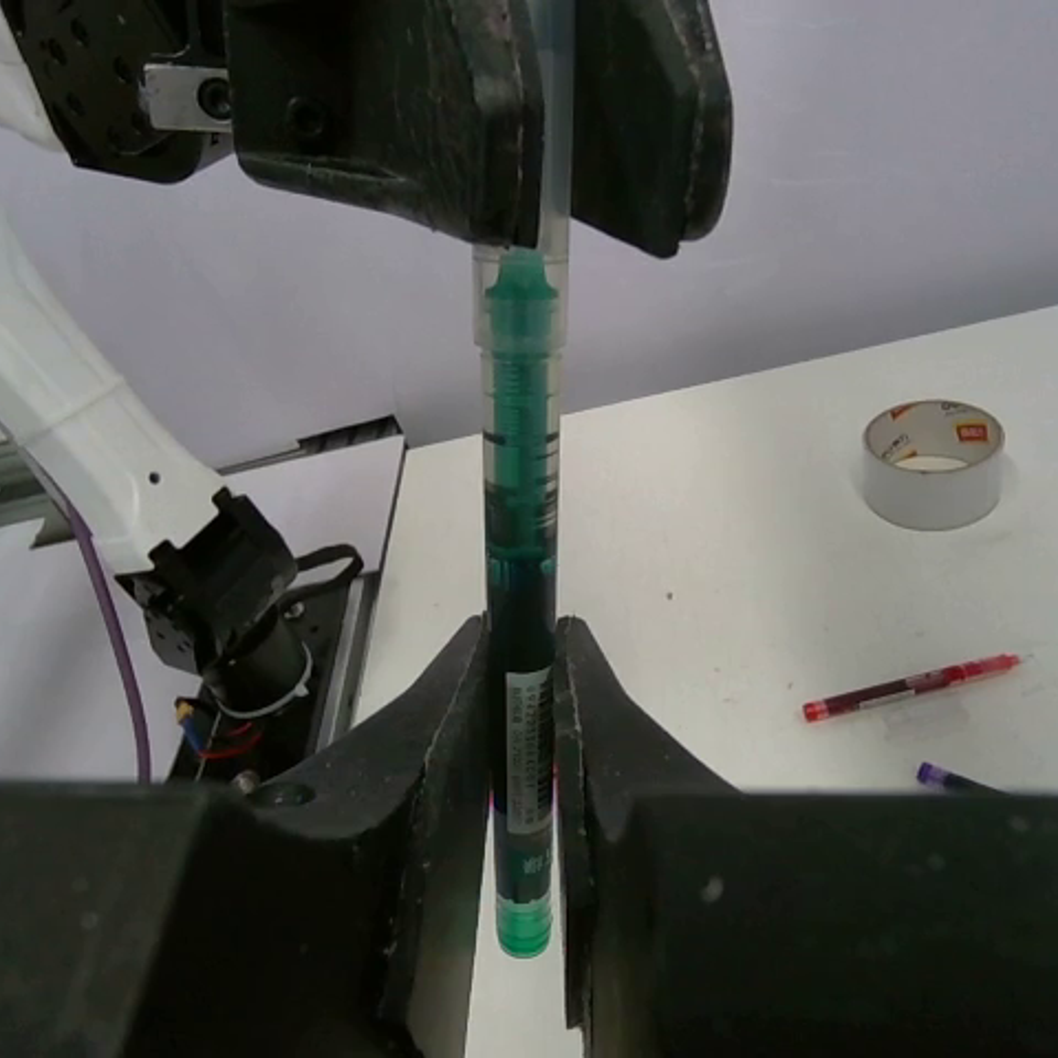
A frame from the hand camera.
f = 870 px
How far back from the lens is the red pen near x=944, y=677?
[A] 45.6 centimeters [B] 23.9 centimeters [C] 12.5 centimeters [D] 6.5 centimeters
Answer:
A
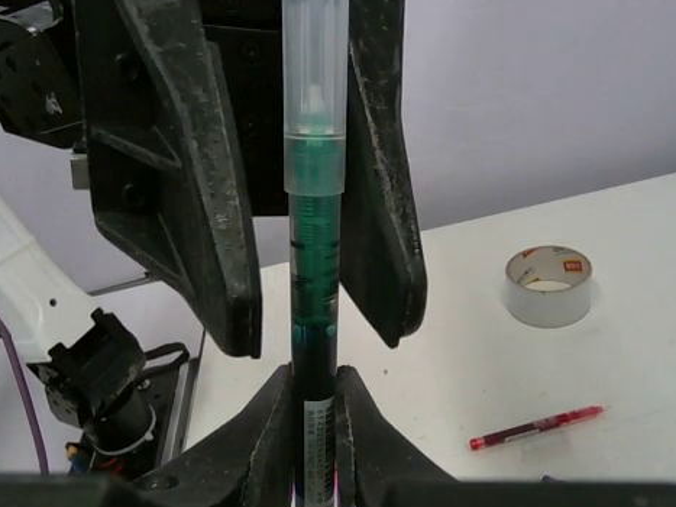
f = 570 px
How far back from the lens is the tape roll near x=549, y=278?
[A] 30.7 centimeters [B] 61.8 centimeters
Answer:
B
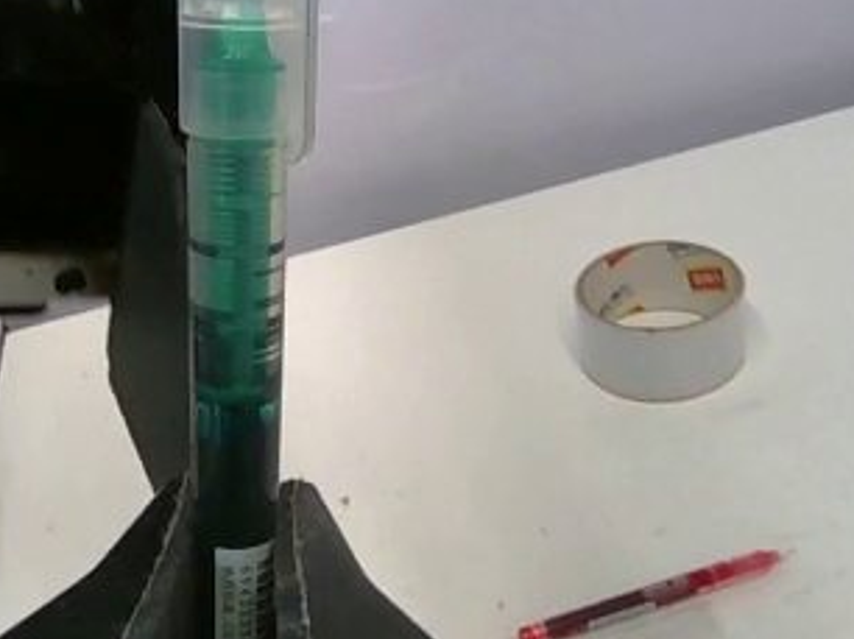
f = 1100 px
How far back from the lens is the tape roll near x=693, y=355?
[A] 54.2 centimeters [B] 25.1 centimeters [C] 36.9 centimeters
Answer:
A
